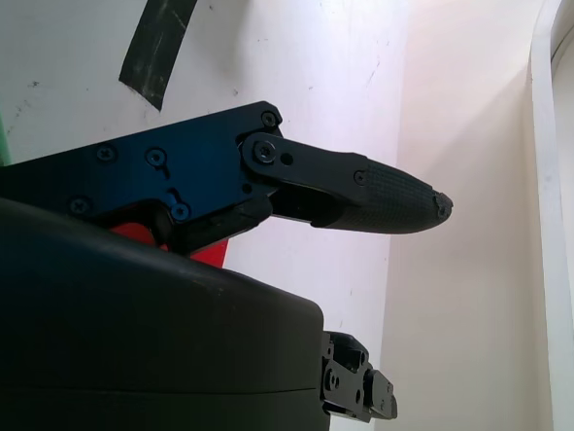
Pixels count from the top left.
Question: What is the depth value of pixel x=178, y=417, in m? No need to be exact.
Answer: 0.06 m

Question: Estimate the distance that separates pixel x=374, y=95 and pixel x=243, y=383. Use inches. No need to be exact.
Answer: 22 in

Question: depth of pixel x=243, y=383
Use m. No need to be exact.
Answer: 0.07 m

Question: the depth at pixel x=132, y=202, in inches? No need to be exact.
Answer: 3 in

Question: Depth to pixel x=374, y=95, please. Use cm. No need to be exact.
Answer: 56 cm

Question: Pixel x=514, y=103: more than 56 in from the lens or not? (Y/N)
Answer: N

